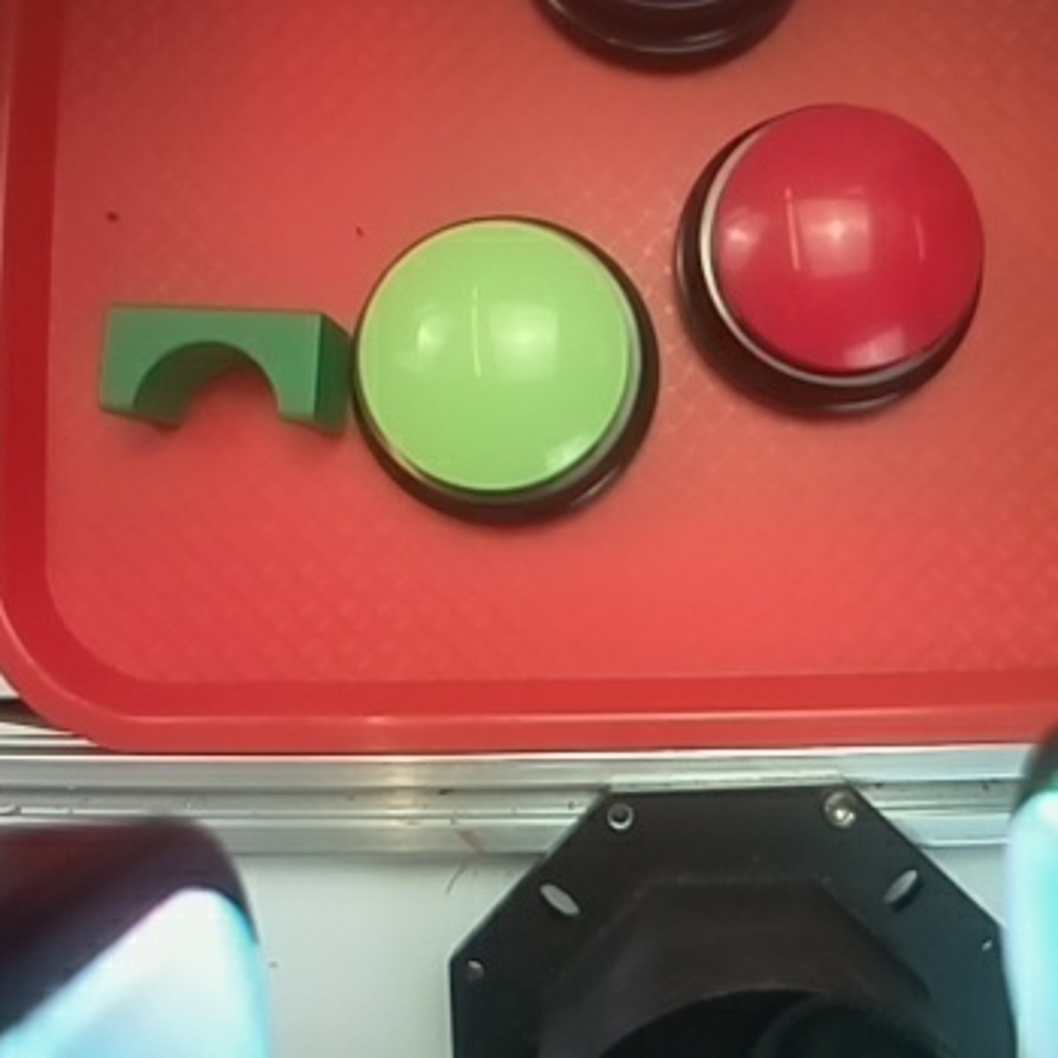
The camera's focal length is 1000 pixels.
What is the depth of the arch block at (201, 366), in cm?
26.1
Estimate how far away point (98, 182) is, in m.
0.294
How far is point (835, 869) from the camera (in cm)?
26.4
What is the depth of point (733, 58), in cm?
29.8
